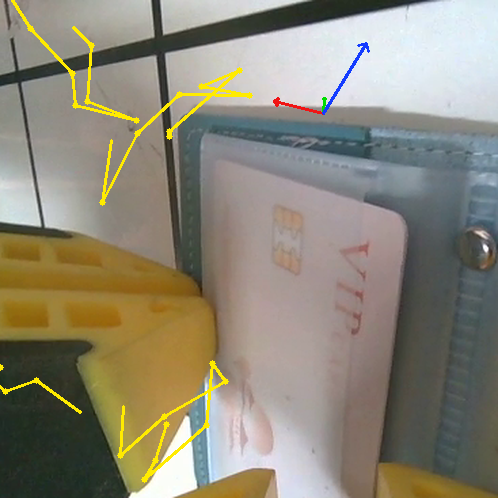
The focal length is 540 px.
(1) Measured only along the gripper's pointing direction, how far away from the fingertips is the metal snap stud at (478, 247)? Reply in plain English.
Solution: The metal snap stud at (478, 247) is 0.2 inches ahead.
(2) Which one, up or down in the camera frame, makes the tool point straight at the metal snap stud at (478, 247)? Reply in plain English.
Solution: Camera frame says up.
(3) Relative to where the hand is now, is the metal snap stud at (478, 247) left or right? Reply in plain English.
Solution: Hmm, right.
